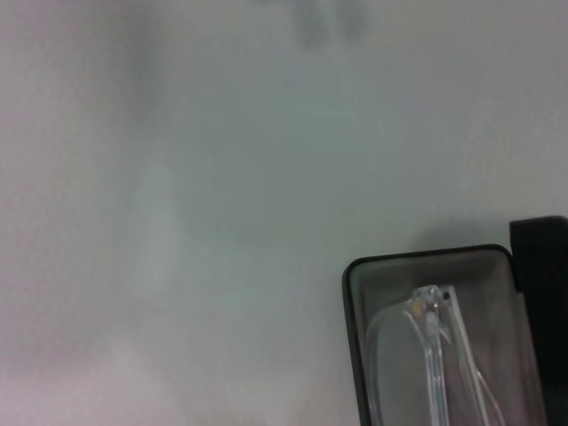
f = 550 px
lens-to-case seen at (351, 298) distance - 0.233 metres
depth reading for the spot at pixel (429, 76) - 0.264 metres
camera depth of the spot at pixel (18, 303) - 0.229 metres
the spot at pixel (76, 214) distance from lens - 0.238 metres
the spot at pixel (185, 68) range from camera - 0.254 metres
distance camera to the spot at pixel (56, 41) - 0.251 metres
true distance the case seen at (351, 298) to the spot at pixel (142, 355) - 0.090 metres
